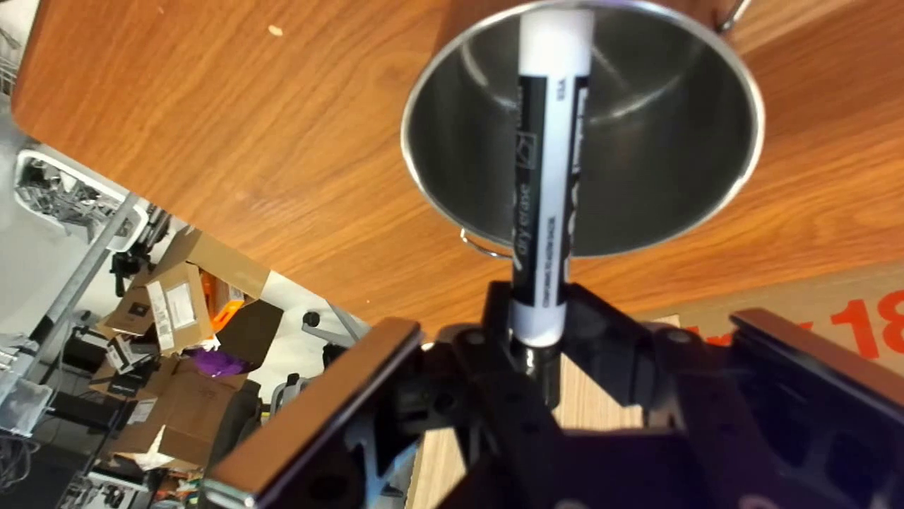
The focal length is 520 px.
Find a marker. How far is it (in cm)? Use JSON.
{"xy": [556, 29], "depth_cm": 11.9}
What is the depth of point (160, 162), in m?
0.308
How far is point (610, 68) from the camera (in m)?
0.187
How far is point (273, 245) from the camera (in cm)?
36.0
